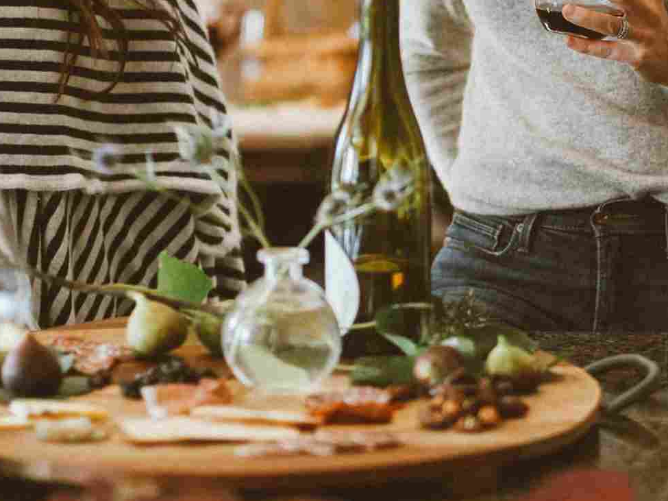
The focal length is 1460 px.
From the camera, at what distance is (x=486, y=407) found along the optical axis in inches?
38.7

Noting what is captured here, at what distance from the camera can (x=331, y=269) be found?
122 centimetres

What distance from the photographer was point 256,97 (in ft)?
13.5

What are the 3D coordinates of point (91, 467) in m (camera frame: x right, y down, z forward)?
(-0.14, 0.13, 0.89)

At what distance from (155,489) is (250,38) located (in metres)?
3.50

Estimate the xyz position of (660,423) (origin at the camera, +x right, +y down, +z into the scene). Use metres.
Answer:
(0.24, 0.13, 1.06)

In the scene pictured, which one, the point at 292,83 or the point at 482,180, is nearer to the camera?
the point at 482,180

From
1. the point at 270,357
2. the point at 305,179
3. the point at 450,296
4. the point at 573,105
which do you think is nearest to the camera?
the point at 270,357

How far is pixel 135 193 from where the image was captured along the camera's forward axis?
176 centimetres

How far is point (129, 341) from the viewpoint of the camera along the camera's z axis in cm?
125

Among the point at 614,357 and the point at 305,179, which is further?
the point at 305,179

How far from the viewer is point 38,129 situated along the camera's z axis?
1.71 meters

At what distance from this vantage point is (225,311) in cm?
121

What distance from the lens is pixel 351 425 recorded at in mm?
997

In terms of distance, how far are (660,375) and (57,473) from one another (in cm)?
54

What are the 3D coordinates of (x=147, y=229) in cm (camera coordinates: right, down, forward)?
(-22, -2, 176)

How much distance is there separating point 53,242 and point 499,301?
0.52 m

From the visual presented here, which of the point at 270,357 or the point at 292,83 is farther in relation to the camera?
the point at 292,83

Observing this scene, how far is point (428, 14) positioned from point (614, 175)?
16.5 inches

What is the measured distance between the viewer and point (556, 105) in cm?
171

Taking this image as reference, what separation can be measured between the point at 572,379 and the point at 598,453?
14cm

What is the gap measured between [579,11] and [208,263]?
66cm

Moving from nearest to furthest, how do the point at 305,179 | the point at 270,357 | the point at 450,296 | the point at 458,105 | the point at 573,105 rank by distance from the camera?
1. the point at 270,357
2. the point at 450,296
3. the point at 573,105
4. the point at 458,105
5. the point at 305,179
